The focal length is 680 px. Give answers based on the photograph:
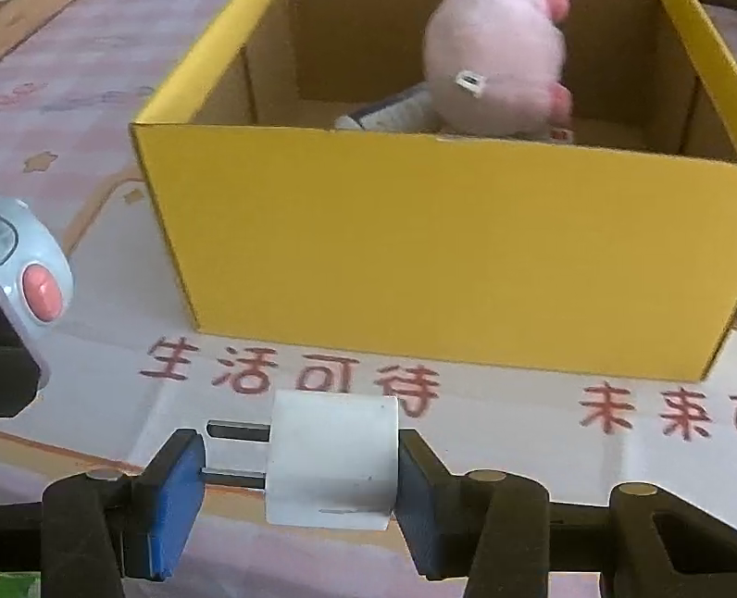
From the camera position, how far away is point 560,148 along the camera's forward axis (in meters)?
0.217

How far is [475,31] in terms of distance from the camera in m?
0.309

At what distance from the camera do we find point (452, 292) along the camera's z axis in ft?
0.902

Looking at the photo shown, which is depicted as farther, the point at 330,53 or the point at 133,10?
the point at 133,10

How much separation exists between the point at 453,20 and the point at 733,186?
16.4 centimetres

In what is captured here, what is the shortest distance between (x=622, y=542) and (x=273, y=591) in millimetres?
192

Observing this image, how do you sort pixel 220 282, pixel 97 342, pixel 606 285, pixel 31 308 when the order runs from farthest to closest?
1. pixel 97 342
2. pixel 220 282
3. pixel 606 285
4. pixel 31 308

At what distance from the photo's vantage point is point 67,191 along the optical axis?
1.356 ft

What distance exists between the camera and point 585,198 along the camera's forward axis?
0.230 m

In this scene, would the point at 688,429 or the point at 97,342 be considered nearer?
the point at 688,429

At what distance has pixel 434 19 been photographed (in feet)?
1.084

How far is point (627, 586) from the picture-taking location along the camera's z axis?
0.072 metres

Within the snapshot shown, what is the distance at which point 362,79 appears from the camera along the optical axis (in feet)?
1.459

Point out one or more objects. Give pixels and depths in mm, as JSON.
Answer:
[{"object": "yellow cardboard box", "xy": [454, 258], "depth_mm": 261}, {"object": "white plug adapter", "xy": [333, 462], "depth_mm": 132}, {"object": "pink plush pig", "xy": [495, 59], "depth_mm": 305}]

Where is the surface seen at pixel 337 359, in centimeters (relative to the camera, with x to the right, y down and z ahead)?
(-1.4, 2.7, 31.3)

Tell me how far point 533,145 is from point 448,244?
0.178 ft

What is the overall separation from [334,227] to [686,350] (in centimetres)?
16.1

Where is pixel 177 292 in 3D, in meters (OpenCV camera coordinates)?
(-0.098, -0.003, 0.346)
